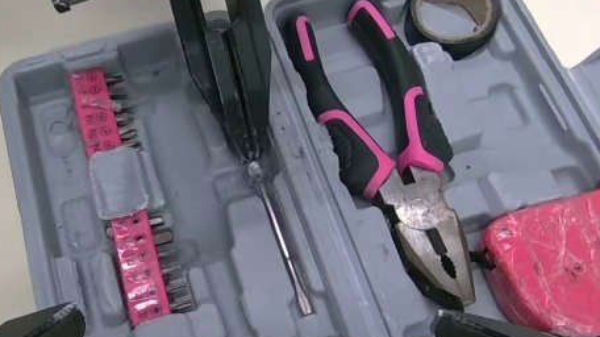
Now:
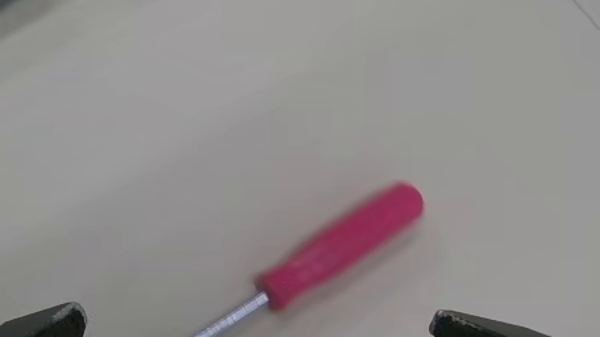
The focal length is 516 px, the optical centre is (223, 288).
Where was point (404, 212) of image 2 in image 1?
out of view
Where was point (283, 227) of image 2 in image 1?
out of view
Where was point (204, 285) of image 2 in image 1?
out of view
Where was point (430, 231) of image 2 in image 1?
out of view
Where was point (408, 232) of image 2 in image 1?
out of view
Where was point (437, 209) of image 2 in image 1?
out of view
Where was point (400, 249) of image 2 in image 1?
out of view
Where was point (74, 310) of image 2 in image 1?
on the gripper
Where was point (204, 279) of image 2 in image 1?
out of view
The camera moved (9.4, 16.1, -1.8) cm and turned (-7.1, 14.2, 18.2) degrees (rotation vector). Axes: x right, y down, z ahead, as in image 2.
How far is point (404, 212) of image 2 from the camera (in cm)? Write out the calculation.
Match in image 1: out of view, so can't triangulate
Estimated depth ≈ 22.6 cm
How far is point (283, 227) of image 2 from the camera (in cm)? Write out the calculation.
Match in image 1: out of view, so can't triangulate
Estimated depth ≈ 23.1 cm
